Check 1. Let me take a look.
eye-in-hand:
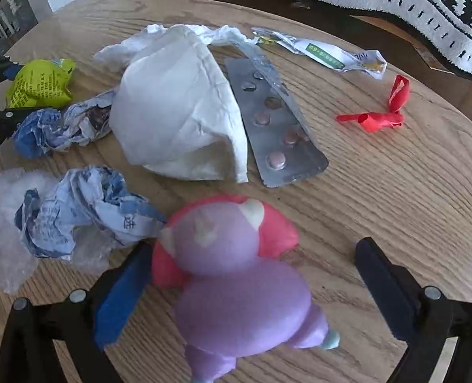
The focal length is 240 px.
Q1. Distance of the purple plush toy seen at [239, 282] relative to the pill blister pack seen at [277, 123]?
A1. 95 mm

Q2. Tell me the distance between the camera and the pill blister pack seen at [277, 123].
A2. 136 mm

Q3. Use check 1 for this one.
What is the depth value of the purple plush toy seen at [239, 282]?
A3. 74 mm

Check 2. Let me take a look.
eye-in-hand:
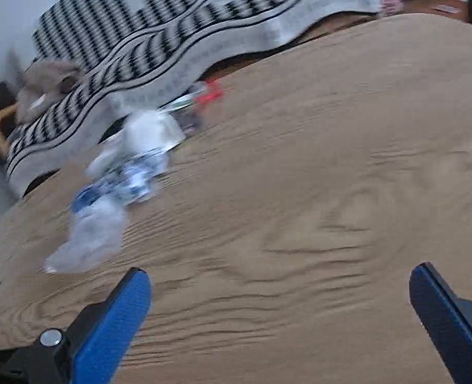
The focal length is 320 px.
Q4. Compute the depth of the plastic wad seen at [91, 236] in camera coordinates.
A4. 320 mm

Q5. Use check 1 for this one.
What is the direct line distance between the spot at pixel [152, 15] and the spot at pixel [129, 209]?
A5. 255 mm

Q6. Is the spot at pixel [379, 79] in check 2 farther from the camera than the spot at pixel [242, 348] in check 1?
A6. yes

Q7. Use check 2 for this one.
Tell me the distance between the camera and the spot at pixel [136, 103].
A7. 1015 mm

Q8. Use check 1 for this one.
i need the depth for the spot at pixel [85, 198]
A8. 87 mm

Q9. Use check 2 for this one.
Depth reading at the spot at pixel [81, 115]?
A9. 1010 mm

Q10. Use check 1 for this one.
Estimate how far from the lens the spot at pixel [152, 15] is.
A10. 220 mm

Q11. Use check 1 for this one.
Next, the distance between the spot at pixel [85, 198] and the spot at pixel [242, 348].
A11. 82 mm

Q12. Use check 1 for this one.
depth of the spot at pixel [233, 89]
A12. 149 mm

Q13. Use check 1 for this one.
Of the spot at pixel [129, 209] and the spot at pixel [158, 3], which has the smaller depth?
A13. the spot at pixel [129, 209]

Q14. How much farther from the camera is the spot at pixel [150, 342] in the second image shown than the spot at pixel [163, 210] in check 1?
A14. 99 mm

